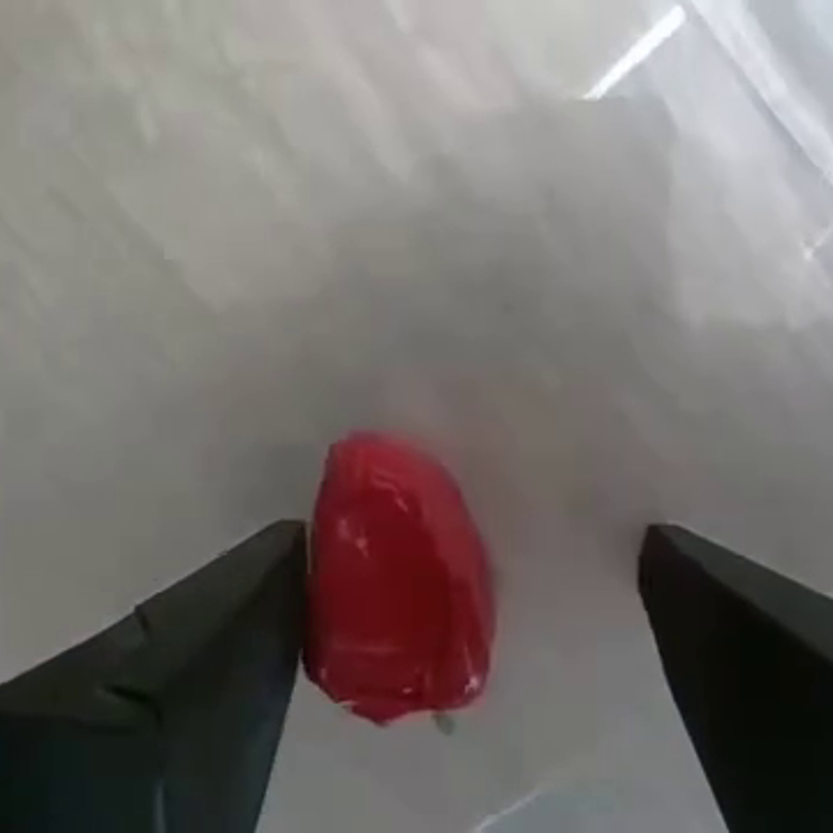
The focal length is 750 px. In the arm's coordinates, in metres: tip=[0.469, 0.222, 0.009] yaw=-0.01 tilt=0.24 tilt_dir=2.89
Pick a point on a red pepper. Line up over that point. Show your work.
Red pepper: pixel (396, 579)
Where the gripper would land: (485, 547)
Error right in the picture ≈ -0.008 m
Error up in the picture ≈ 0.005 m, after correcting for the viewing angle (in raw pixels, the point is below the landing spot)
Picture right, in the arm's axes = (cos(yaw), sin(yaw)) = (cos(-0.01), sin(-0.01)) = (1.000, -0.010)
Picture up, in the arm's axes = (-sin(yaw), cos(yaw)) = (0.010, 1.000)
Move = error right × picture right + error up × picture up = -0.008 × (1.000, -0.010) + 0.005 × (0.010, 1.000) = (-0.008, 0.005) m
Goal = tip + move = (0.469, 0.222) + (-0.008, 0.005) = (0.461, 0.227) m
Distance to move = √((-0.008)² + 0.005²) = 0.009 m
Already lined up (within 0.02 m)? 0.009 < 0.02, so yes
